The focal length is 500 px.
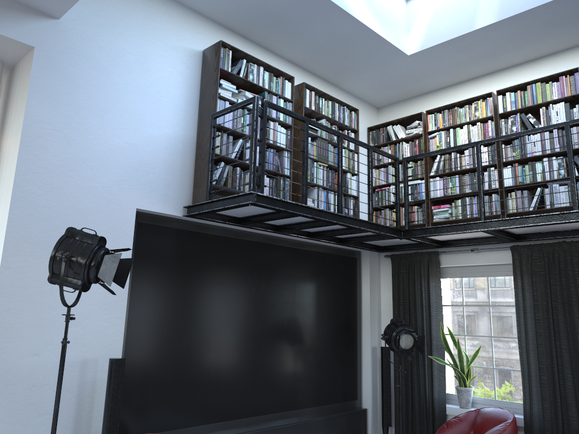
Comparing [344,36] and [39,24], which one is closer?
[39,24]

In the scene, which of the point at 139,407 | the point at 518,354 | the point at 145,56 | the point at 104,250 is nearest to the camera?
the point at 104,250

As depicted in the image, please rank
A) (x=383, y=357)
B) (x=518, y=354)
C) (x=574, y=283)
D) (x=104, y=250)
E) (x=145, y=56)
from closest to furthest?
(x=104, y=250) < (x=145, y=56) < (x=574, y=283) < (x=518, y=354) < (x=383, y=357)

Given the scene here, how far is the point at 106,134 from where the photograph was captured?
4.17 meters

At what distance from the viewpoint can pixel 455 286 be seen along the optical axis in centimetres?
612

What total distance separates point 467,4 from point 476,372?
4109 millimetres

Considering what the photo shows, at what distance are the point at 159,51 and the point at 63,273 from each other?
2.44m

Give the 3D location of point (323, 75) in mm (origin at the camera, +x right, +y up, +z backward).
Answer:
(424, 1533, -6319)

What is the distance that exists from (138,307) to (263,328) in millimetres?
1475

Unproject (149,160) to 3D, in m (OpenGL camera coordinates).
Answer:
(-1.24, 0.32, -4.43)

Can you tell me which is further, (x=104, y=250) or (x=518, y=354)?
(x=518, y=354)

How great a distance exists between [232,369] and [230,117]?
2.45 metres

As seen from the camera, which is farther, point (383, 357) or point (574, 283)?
point (383, 357)

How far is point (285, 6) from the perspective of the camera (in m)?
4.93

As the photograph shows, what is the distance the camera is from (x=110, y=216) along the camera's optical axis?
4096mm

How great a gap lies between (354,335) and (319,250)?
1226 millimetres

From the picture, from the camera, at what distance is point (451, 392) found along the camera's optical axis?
233 inches

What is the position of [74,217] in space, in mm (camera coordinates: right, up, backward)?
(-1664, -158, -3886)

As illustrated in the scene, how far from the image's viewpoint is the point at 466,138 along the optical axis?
5932mm

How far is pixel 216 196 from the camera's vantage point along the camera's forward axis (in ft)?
16.0

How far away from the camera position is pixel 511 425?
185 inches

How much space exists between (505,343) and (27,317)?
4789 millimetres

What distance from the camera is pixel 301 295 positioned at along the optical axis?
574 cm
